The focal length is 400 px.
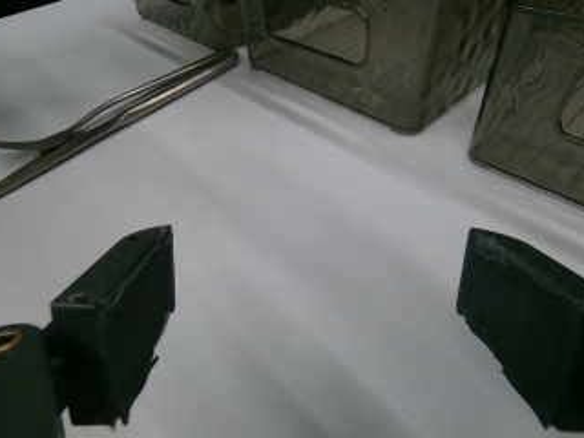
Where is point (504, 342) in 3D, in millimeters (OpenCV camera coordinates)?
(44, 26, 84)

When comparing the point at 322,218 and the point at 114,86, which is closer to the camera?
the point at 322,218

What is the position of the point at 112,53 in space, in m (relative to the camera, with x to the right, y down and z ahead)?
(-0.162, -0.148, 0.349)

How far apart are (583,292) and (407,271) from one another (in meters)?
0.097

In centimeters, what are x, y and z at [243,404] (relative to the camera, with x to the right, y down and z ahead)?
(-1.7, 6.3, 13.4)

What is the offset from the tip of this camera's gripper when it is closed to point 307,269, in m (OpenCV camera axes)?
(0.002, 0.015, 0.058)

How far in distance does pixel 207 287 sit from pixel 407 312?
82 millimetres

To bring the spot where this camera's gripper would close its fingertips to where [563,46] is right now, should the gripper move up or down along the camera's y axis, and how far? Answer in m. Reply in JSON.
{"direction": "up", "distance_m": 0.072}

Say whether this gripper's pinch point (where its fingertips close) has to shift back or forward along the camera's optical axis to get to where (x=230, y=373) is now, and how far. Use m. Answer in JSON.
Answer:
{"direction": "forward", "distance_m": 0.029}

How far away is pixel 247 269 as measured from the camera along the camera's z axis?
0.173 metres

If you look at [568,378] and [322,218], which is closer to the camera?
[568,378]

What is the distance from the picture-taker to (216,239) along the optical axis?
0.611 feet

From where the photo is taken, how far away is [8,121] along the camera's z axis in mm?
284

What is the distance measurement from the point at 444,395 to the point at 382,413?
2.1cm

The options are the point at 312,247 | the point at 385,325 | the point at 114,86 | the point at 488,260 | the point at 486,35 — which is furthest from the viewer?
the point at 114,86

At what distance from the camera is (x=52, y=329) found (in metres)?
0.065

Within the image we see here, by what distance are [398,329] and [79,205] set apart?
17.6 centimetres

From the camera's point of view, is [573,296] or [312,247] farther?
[312,247]

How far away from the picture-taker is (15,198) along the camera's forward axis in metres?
0.223

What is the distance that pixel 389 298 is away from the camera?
15.7 centimetres

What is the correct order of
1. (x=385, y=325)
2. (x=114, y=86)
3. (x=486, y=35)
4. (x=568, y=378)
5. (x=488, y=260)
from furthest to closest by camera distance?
(x=114, y=86) > (x=486, y=35) > (x=385, y=325) > (x=488, y=260) > (x=568, y=378)

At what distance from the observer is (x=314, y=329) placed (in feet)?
0.495

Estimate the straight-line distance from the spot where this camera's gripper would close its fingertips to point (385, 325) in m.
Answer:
0.058

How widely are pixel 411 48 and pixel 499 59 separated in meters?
0.041

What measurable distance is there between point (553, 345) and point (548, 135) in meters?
0.137

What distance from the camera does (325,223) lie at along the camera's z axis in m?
0.187

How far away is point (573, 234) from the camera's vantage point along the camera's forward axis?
0.555 feet
